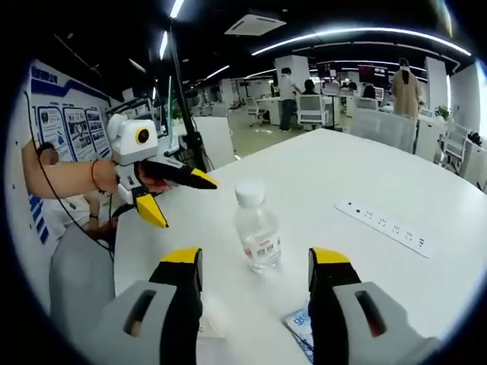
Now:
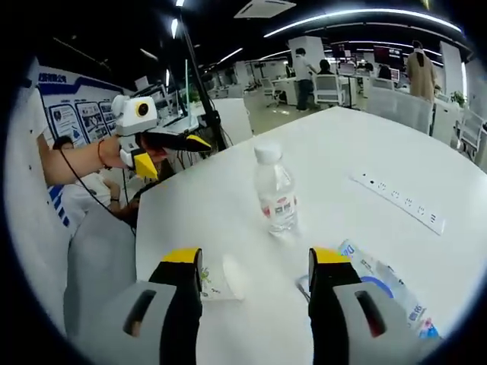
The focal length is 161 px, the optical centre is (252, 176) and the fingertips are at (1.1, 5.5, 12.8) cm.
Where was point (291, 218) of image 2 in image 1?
[275, 257]
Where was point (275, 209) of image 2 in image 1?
[257, 251]
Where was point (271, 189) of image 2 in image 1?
[253, 232]
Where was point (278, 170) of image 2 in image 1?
[261, 214]
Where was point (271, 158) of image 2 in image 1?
[253, 202]
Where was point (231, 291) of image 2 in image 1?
[213, 329]
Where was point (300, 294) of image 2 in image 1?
[286, 331]
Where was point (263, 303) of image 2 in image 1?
[247, 340]
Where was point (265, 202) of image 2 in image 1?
[247, 245]
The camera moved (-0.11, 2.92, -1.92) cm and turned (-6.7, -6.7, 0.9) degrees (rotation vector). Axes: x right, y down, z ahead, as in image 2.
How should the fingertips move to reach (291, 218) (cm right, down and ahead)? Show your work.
Match in image 1: (275, 257)
Lens distortion: too large to triangulate
Depth ≈ 24.6 cm
Right of the camera ≈ 6.3 cm
Down from the camera ≈ 6.7 cm
From the fingertips = (right, down, depth) - fingertips = (6.3, 6.7, 24.6) - (1.1, 5.5, 12.8) = (5.2, 1.2, 11.8) cm
If I closed now, would that point be between the fingertips? no
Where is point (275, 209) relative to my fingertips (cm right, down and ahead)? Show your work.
Match in image 1: (257, 251)
Lens distortion: too large to triangulate
Depth ≈ 22.0 cm
Right of the camera = (x - centre x) * depth / focal length = (275 - 252) * 22.0 / 161 = 3.1 cm
Down from the camera = (y - centre y) * depth / focal length = (209 - 176) * 22.0 / 161 = 4.5 cm
From the fingertips = (right, down, depth) - fingertips = (3.1, 4.5, 22.0) - (1.1, 5.5, 12.8) = (2.0, -1.0, 9.2) cm
If I closed now, would that point be between the fingertips? no
